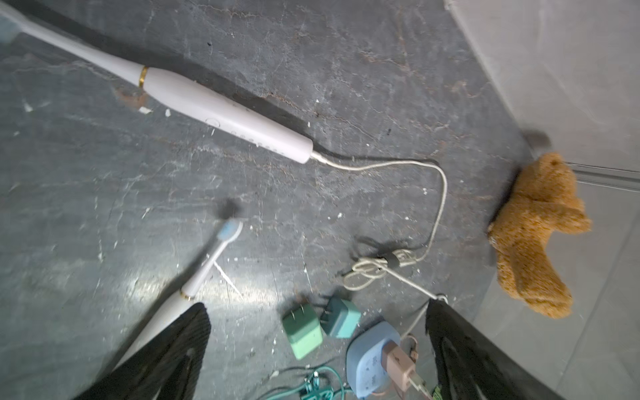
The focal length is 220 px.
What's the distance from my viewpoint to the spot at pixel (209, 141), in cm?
It's about 19.3 cm away.
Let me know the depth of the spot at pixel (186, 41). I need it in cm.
I'd estimate 17.0 cm.
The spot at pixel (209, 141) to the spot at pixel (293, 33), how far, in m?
approx 0.119 m
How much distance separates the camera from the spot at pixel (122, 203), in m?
Approximately 0.173 m.
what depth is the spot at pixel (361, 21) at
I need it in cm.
It's 23.7 cm away.
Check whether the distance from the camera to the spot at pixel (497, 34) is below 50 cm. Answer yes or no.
yes
